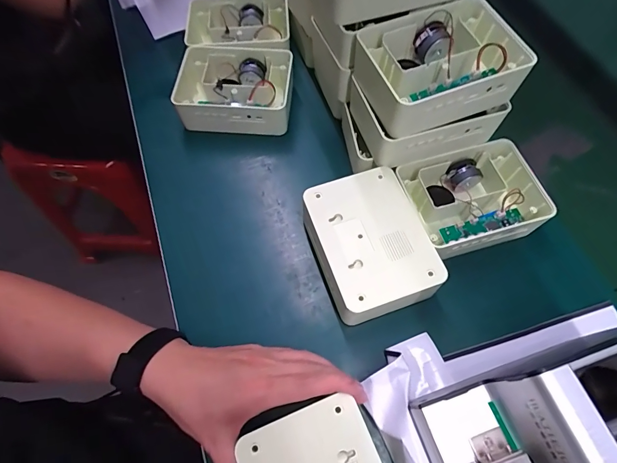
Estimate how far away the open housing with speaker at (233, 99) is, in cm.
49.2
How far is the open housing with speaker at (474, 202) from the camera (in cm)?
40.8
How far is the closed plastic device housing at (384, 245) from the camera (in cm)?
38.3
